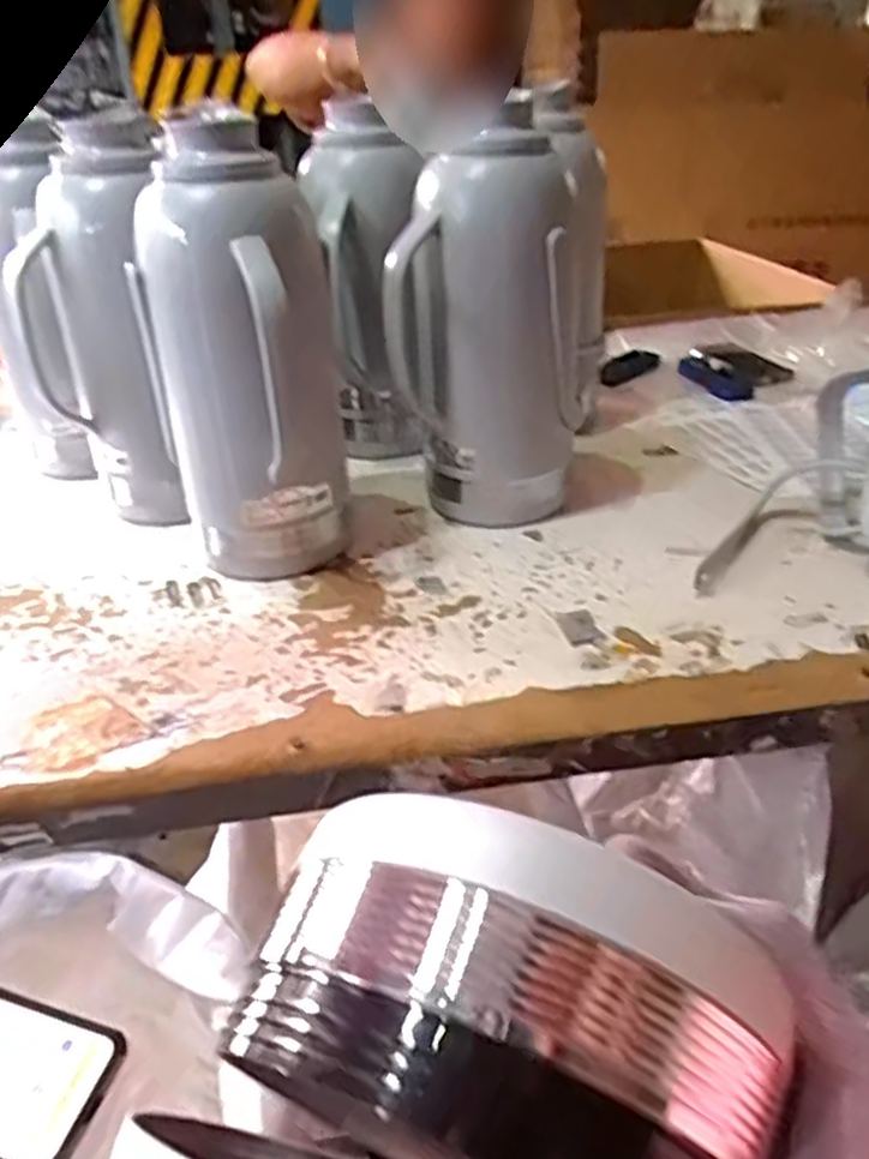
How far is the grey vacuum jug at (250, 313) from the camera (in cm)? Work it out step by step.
Edges: (188, 108), (295, 577)
Real span ≈ 42.5 cm
Span in pixels = √((295 - 188)² + (577 - 108)²) = 481 px
Focal length ≈ 830 px
Depth = focal length × real span / span in pixels = 830 × 42.5 / 481 = 73.3 cm
